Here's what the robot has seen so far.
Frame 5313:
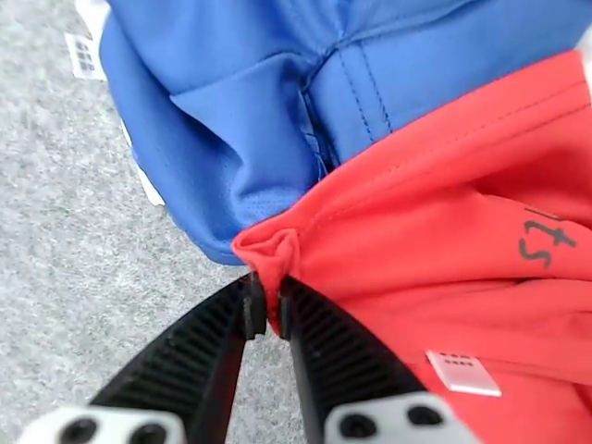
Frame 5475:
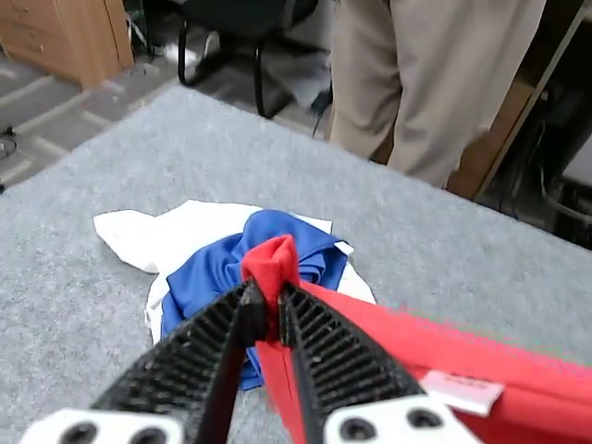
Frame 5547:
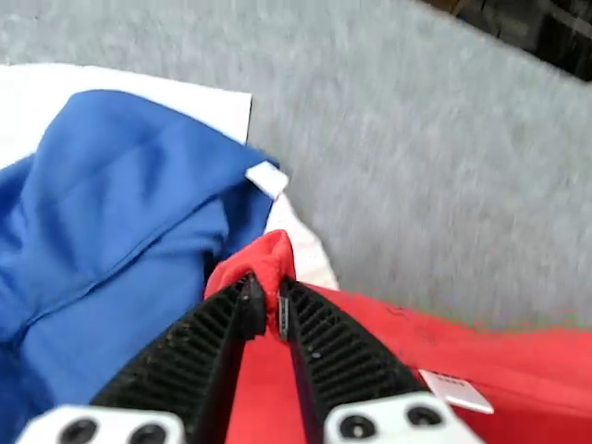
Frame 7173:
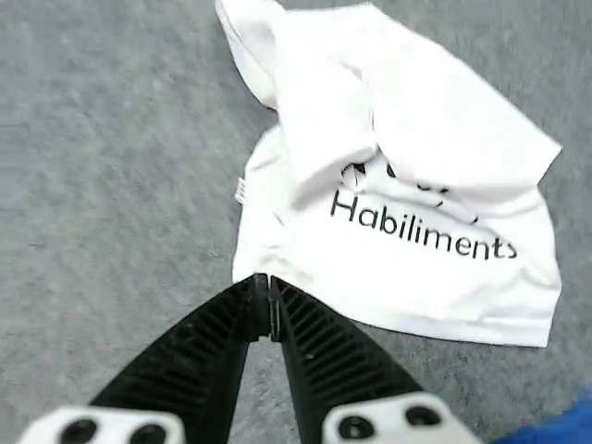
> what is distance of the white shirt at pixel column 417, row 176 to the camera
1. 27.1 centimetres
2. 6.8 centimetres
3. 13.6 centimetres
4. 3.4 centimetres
1. 27.1 centimetres
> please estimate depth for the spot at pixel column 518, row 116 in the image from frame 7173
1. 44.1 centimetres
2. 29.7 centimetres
2. 29.7 centimetres
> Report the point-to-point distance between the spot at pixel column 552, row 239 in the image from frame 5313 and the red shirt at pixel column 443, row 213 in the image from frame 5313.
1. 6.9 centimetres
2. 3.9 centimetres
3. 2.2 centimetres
2. 3.9 centimetres
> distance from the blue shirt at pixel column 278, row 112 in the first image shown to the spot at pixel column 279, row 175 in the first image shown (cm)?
1.9 centimetres
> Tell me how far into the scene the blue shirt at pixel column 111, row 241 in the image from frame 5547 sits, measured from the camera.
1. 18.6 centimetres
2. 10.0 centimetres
1. 18.6 centimetres
